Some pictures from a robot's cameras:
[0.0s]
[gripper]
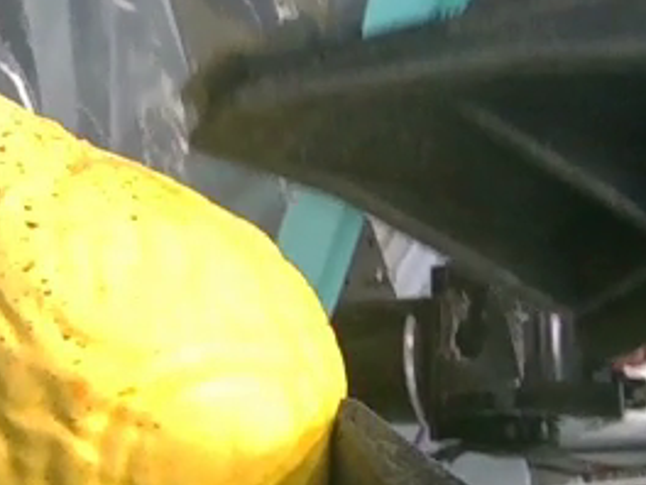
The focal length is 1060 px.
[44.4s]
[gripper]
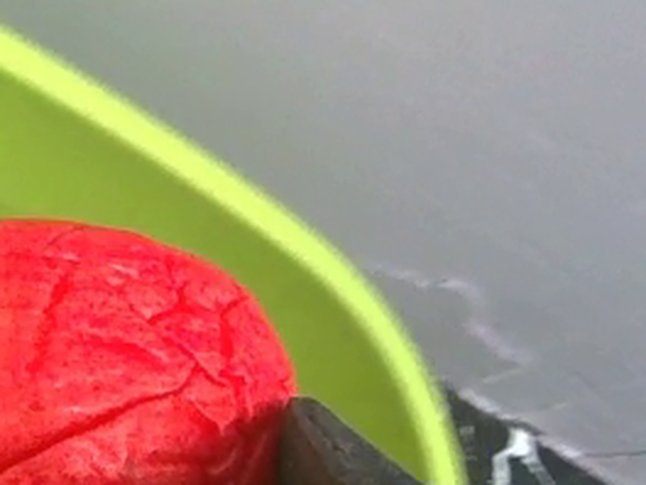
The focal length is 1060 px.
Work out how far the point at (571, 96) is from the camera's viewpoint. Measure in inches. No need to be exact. about 10 inches
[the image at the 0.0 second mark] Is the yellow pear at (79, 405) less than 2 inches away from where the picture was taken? no
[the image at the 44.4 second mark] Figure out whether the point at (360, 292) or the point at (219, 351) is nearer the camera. the point at (219, 351)
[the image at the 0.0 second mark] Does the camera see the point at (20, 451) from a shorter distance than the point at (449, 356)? yes
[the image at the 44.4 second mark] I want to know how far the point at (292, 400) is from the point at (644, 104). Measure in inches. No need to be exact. about 6 inches
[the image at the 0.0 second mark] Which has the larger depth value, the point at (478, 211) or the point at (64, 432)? the point at (478, 211)
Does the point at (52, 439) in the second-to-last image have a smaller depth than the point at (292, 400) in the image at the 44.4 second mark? yes
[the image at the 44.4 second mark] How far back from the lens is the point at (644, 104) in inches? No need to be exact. about 10 inches
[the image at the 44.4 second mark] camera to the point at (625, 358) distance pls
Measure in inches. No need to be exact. about 13 inches
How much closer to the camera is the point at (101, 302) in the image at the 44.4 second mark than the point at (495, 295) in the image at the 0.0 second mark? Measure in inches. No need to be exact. 13 inches
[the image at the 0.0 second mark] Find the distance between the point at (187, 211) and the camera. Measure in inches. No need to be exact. about 5 inches
